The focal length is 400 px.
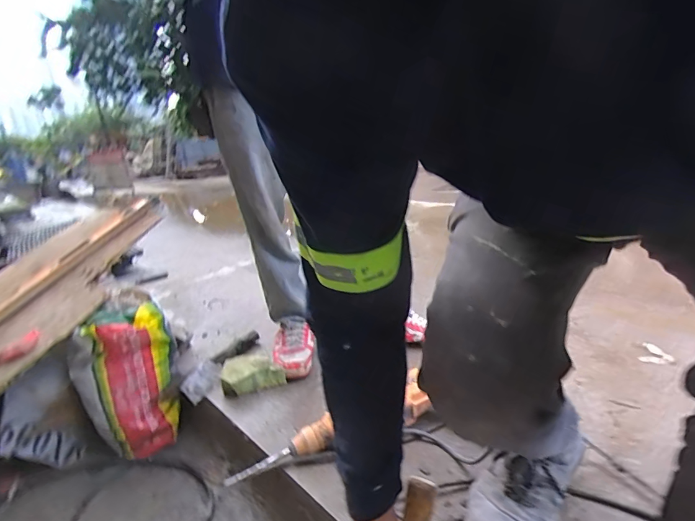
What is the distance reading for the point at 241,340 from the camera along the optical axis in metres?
1.221

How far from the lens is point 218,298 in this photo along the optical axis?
1.720 metres

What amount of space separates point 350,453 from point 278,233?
27.44 inches

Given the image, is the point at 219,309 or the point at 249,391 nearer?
the point at 249,391

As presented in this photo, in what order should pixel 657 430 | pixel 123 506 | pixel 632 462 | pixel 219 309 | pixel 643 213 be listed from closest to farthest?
1. pixel 643 213
2. pixel 632 462
3. pixel 657 430
4. pixel 123 506
5. pixel 219 309

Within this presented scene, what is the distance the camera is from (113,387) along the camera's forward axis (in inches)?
37.42

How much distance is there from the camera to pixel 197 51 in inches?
33.88

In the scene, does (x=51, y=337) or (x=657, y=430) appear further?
(x=51, y=337)

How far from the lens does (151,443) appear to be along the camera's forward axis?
3.368ft

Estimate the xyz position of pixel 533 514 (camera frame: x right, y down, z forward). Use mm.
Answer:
(259, 354, 552)

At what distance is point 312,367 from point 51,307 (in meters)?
0.715

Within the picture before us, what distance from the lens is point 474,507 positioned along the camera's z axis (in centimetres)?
58.4

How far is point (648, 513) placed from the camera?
58.9cm

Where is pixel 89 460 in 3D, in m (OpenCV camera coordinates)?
(-0.672, 0.522, 1.033)

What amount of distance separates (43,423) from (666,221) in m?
1.298

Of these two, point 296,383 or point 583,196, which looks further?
point 296,383

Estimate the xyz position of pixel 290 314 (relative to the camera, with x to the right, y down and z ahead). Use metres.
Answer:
(-0.163, 0.156, 1.137)

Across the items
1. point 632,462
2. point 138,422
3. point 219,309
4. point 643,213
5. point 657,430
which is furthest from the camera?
point 219,309

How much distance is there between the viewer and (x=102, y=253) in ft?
3.853

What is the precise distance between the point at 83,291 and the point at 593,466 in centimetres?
124.6

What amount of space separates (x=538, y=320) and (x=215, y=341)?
46.87 inches

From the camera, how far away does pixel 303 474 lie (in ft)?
2.350

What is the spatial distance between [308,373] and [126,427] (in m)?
0.457
